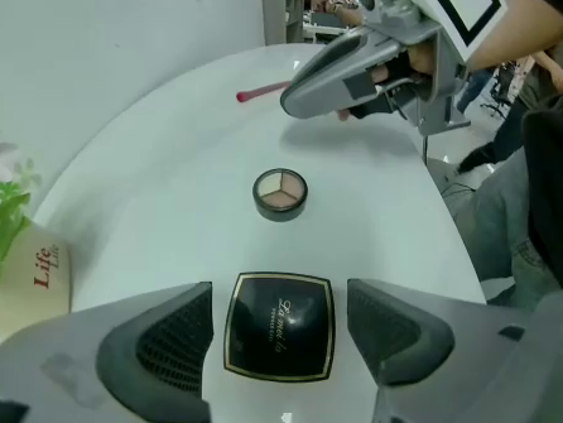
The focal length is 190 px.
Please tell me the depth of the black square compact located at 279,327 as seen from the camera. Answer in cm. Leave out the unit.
9.9
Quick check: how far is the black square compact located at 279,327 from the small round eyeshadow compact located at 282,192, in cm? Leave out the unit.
10.3
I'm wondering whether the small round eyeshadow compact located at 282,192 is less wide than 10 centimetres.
Yes
